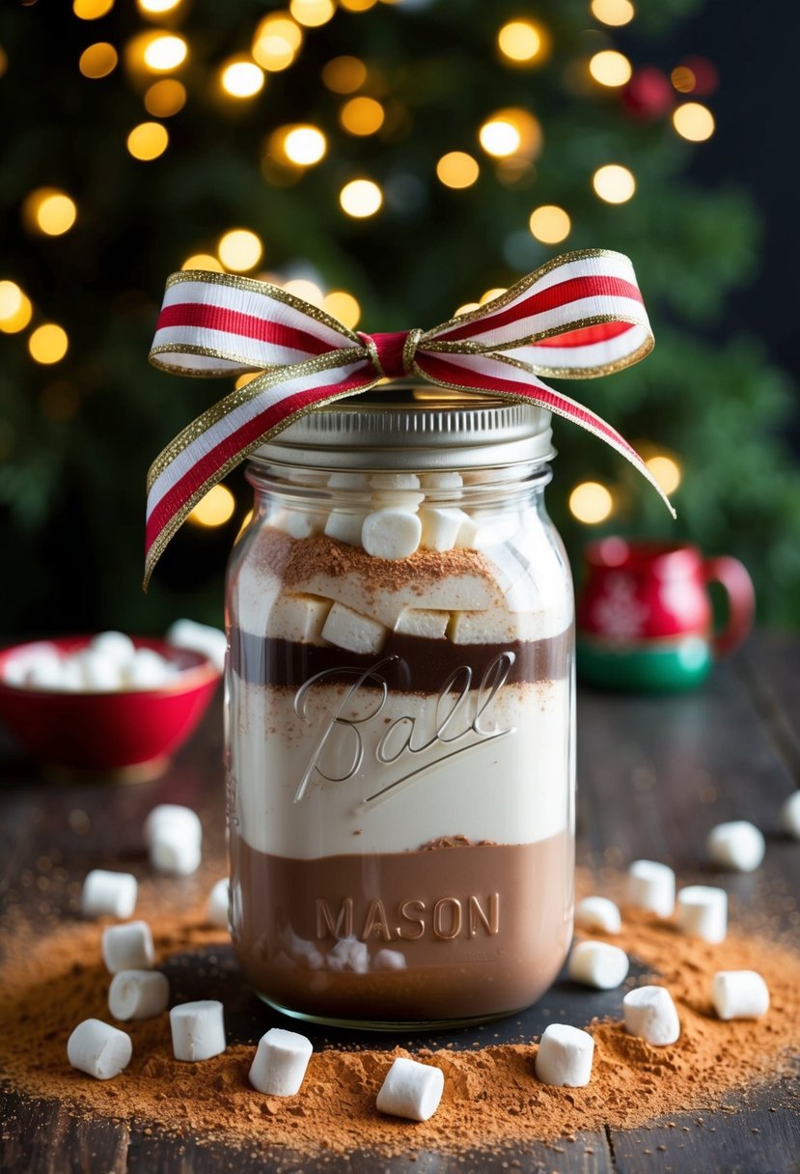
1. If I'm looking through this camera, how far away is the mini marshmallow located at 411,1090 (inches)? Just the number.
19.8
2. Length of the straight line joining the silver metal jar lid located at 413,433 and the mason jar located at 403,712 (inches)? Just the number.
2.6
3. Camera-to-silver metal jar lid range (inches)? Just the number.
20.2
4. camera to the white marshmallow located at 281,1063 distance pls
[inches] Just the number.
20.2
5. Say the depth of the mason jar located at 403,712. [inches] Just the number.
20.5
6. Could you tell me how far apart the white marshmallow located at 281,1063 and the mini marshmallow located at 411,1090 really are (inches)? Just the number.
1.3
